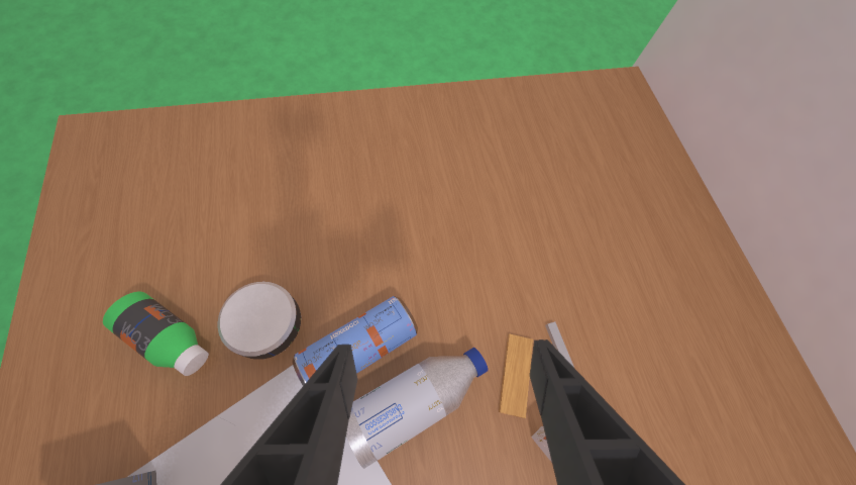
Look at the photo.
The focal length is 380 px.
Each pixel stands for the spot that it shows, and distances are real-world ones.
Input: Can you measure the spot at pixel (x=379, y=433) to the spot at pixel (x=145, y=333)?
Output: Approx. 26.5 centimetres.
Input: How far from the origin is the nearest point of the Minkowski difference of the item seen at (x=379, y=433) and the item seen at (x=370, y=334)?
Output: Approx. 2.3 centimetres.
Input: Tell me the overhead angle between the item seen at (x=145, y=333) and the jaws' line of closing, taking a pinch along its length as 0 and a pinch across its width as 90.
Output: Approx. 34 degrees.
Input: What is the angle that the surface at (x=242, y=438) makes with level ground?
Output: Approx. 0 degrees.
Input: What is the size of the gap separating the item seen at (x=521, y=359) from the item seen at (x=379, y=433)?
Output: Approx. 3.1 centimetres.
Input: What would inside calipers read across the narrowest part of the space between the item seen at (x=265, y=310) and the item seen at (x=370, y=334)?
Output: Approx. 1.9 centimetres.
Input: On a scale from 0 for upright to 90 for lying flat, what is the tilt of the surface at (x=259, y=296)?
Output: Approx. 90 degrees.
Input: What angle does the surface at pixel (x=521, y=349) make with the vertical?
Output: Approx. 90 degrees.
